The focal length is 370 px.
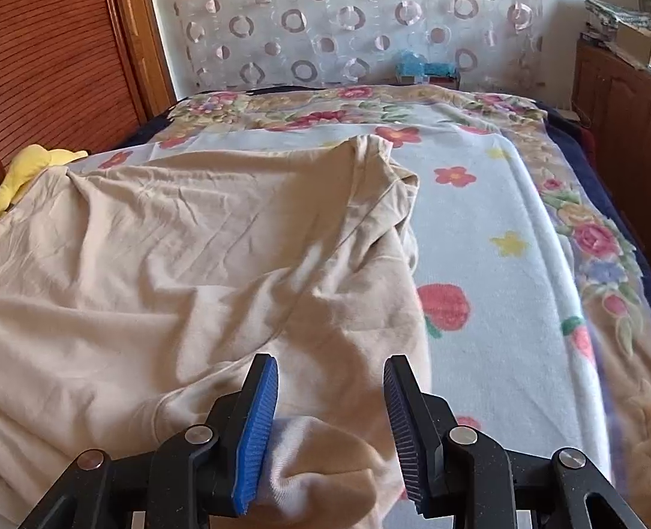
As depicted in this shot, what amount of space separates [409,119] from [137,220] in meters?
0.98

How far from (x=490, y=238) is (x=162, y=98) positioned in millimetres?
2368

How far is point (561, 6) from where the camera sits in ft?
4.29

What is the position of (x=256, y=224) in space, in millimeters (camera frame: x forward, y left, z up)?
(281, 53, 31)

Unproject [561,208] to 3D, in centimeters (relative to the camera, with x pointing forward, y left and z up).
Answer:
(70.9, -53.0, 13.0)

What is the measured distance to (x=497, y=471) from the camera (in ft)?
0.20

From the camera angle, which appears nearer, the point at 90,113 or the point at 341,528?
the point at 341,528

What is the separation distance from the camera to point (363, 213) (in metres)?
0.22

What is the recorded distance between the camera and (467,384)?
17.4 centimetres

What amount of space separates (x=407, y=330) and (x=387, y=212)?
8.4 centimetres

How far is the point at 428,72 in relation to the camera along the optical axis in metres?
1.68

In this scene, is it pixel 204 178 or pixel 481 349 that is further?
pixel 204 178

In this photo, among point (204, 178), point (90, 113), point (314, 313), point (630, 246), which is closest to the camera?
point (314, 313)

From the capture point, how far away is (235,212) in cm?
29.7

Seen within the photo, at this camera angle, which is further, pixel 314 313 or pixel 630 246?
pixel 630 246

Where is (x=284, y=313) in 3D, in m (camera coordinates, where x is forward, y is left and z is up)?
(0.190, 0.021, -0.025)

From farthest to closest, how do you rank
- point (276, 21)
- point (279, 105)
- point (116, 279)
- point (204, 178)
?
point (276, 21) > point (279, 105) > point (204, 178) > point (116, 279)

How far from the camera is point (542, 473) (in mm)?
63

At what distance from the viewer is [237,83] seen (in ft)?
6.77

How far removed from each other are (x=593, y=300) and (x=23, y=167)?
116.3 centimetres

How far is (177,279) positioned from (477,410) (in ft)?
0.67

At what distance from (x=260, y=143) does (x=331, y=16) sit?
175.8 centimetres

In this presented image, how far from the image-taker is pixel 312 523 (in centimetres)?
10.2
